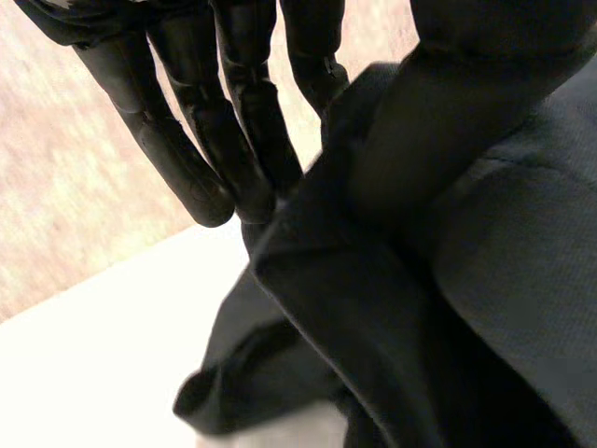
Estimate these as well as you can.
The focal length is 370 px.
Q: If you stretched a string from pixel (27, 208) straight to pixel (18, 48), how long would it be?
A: 8.7 in.
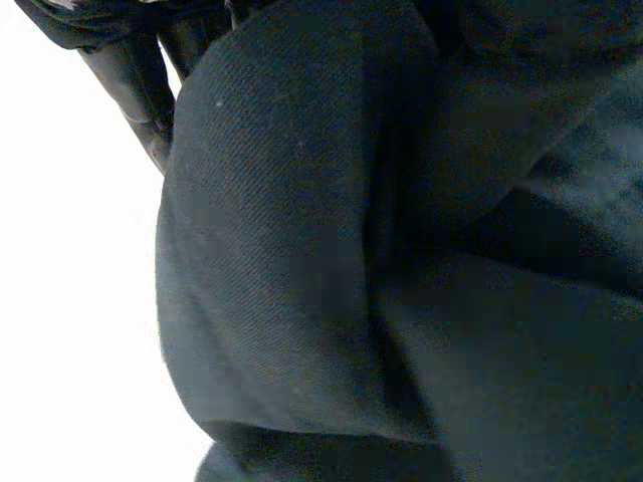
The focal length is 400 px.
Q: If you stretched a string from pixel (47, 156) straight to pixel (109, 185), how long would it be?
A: 3.4 in.
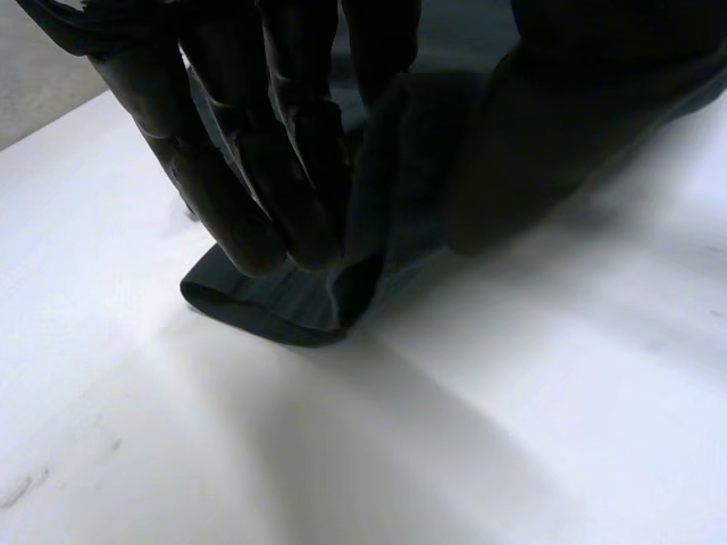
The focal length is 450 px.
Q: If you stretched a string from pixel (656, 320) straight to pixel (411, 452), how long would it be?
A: 4.7 in.
